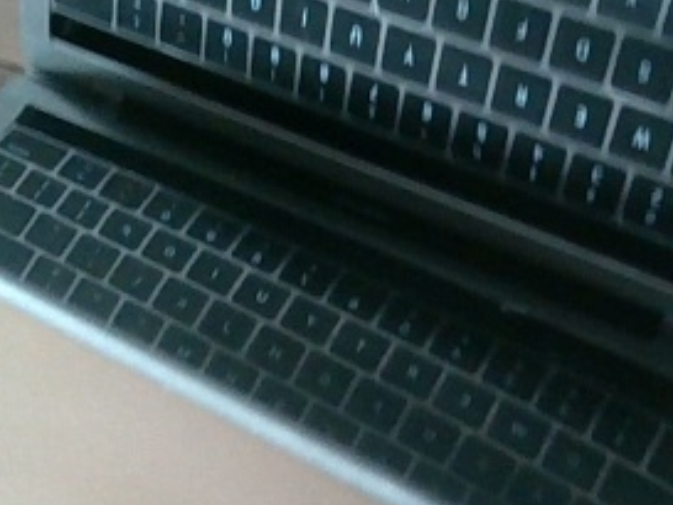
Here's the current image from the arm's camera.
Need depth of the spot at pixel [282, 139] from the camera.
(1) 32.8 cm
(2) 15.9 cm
(1)
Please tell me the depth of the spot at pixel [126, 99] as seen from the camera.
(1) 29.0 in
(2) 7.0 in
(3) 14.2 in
(3)
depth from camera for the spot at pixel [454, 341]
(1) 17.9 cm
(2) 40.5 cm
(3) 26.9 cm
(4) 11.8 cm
(3)
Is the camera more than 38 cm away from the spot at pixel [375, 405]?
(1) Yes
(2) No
(2)
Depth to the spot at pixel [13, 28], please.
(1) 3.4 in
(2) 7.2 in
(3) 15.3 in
(3)
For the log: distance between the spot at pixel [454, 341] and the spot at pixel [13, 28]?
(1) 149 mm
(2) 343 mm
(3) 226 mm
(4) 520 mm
(3)
